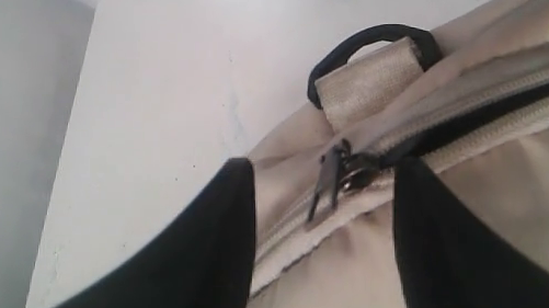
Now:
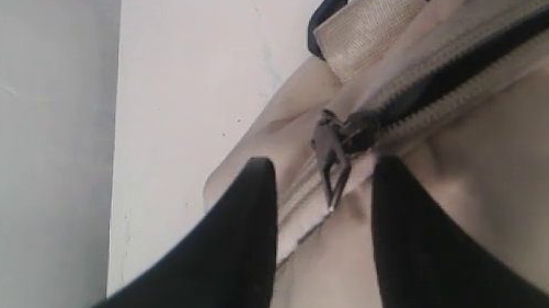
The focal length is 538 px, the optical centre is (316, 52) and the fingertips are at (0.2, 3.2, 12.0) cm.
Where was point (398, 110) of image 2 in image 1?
[394, 157]
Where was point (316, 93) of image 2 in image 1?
[307, 139]
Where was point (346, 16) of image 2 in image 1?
[348, 72]
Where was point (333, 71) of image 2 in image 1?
[328, 120]
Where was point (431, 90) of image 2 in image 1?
[423, 144]
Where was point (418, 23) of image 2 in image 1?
[417, 86]
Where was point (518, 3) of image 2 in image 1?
[505, 81]
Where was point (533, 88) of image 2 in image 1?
[507, 154]
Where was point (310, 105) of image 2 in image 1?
[301, 149]
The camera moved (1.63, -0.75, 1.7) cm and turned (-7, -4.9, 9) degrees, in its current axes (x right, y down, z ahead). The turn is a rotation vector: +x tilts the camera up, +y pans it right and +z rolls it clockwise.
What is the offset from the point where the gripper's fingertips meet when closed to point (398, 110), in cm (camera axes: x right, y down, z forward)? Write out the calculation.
Match in image 1: (394, 157)
Lens distortion: small
With the camera's turn undone = (394, 157) rotated by (7, 4.9, -9) degrees = (451, 74)
Disparity in x = 451 − 398 = 53 px
Pixels from centre = 451 − 316 = 135 px
Depth = (focal length × move right − pixels from centre × move ahead) / disparity = (538 × 1.63 − 135 × 1.7) / 53 = (876.94 − 229.5) / 53 = 647.44 / 53 = 12.2 cm
Right of the camera = (x − centre x) × depth / focal length = (398 − 316) × 12.2 / 538 = 1.9 cm
Down from the camera = (y − centre y) × depth / focal length = (110 − 52) × 12.2 / 538 = 1.3 cm
Offset = (right, down, depth) − fingertips = (1.9, 1.3, 12.2) − (0.2, 3.2, 12.0) = (1.7, -1.9, 0.2) cm
Between the fingers? maybe
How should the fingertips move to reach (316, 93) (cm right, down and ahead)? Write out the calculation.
Match in image 1: (307, 139)
Lens distortion: small
With the camera's turn undone = (307, 139) rotated by (7, 4.9, -9) degrees = (361, 70)
Disparity in x = 361 − 316 = 45 px
Pixels from centre = 361 − 316 = 45 px
Depth = (focal length × move right − pixels from centre × move ahead) / disparity = (538 × 1.63 − 45 × 1.7) / 45 = (876.94 − 76.5) / 45 = 800.44 / 45 = 17.8 cm
Right of the camera = (x − centre x) × depth / focal length = (316 − 316) × 17.8 / 538 = 0.0 cm
Down from the camera = (y − centre y) × depth / focal length = (93 − 52) × 17.8 / 538 = 1.4 cm
Offset = (right, down, depth) − fingertips = (0.0, 1.4, 17.8) − (0.2, 3.2, 12.0) = (-0.2, -1.8, 5.8) cm
Between the fingers? no
